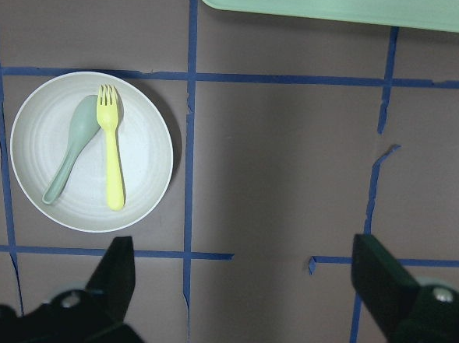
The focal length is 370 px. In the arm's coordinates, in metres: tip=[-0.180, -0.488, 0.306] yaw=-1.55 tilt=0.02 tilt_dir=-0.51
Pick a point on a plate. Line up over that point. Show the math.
Plate: pixel (148, 148)
Where the gripper would land: (228, 139)
Gap right in the image: about -0.101 m
Gap up in the image: about -0.011 m
Image right, in the arm's axes = (cos(yaw), sin(yaw)) = (cos(-1.55), sin(-1.55)) = (0.021, -1.000)
Image up, in the arm's axes = (-sin(yaw), cos(yaw)) = (1.000, 0.021)
Move = gap right * image right + gap up * image up = -0.101 * (0.021, -1.000) + (-0.011) * (1.000, 0.021) = (-0.013, 0.101) m
New position = tip + move = (-0.180, -0.488) + (-0.013, 0.101) = (-0.193, -0.387) m
Distance to move = sqrt((-0.013)^2 + 0.101^2) = 0.102 m
Lined up to begin with (within 0.02 m)? 0.102 >= 0.02, so no
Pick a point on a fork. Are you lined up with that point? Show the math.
Fork: pixel (112, 157)
Where the gripper would land: (228, 139)
Gap right in the image: about -0.145 m
Gap up in the image: about -0.019 m
Image right, in the arm's axes = (cos(yaw), sin(yaw)) = (cos(-1.55), sin(-1.55)) = (0.021, -1.000)
Image up, in the arm's axes = (-sin(yaw), cos(yaw)) = (1.000, 0.021)
Move = gap right * image right + gap up * image up = -0.145 * (0.021, -1.000) + (-0.019) * (1.000, 0.021) = (-0.022, 0.145) m
New position = tip + move = (-0.180, -0.488) + (-0.022, 0.145) = (-0.202, -0.343) m
Distance to move = sqrt((-0.022)^2 + 0.145^2) = 0.147 m
Lined up (within 0.02 m)? 0.147 >= 0.02, so no
